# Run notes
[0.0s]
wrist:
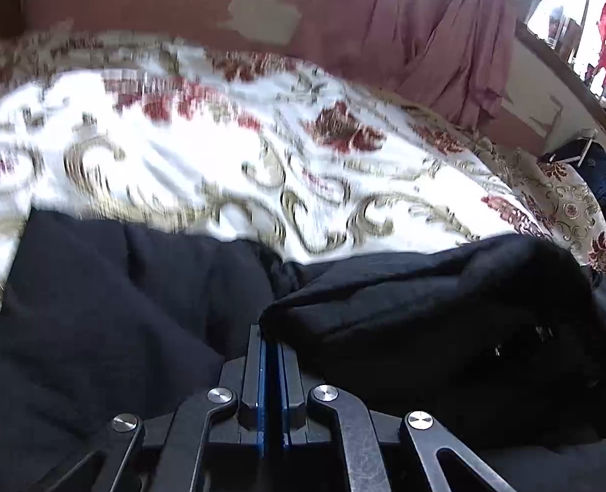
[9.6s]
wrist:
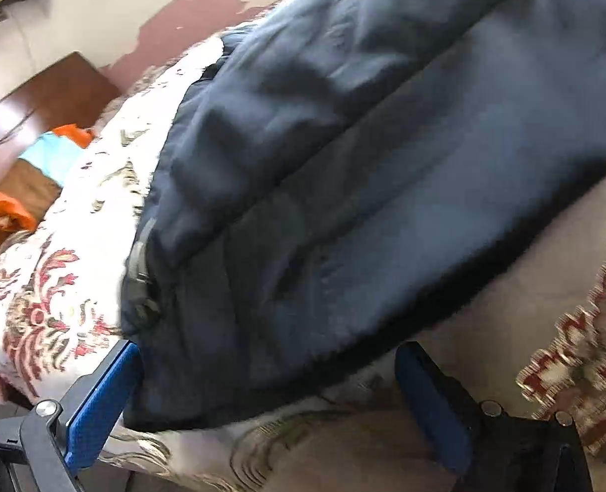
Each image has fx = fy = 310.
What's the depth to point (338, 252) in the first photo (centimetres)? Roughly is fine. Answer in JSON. {"result_cm": 25}
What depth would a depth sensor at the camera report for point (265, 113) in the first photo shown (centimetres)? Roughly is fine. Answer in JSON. {"result_cm": 33}
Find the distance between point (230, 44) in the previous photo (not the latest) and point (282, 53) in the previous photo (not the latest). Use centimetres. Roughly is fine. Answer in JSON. {"result_cm": 16}
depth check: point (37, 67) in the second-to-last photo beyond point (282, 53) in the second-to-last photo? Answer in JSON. {"result": false}
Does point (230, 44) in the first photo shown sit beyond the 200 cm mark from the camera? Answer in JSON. {"result": false}
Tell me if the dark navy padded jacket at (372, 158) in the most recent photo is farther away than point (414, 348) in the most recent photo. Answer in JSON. {"result": false}
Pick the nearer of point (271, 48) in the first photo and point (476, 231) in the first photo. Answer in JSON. {"result": "point (476, 231) in the first photo"}
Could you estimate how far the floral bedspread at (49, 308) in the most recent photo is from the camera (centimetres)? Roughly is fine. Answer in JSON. {"result_cm": 19}
